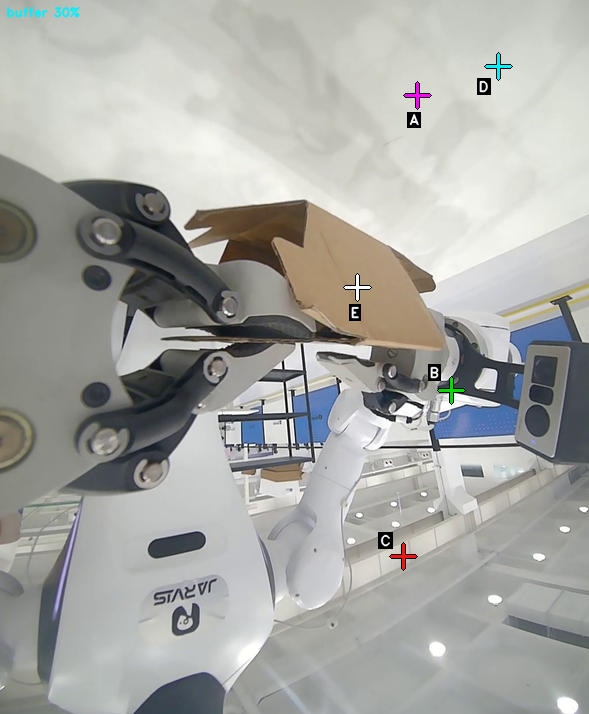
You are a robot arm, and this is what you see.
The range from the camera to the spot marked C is four hundred sixty-three centimetres.
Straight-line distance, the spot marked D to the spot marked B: twenty-seven centimetres.
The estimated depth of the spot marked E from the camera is twelve centimetres.
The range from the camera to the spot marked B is twenty-five centimetres.
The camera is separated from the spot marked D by nineteen centimetres.
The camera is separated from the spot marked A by twenty-one centimetres.
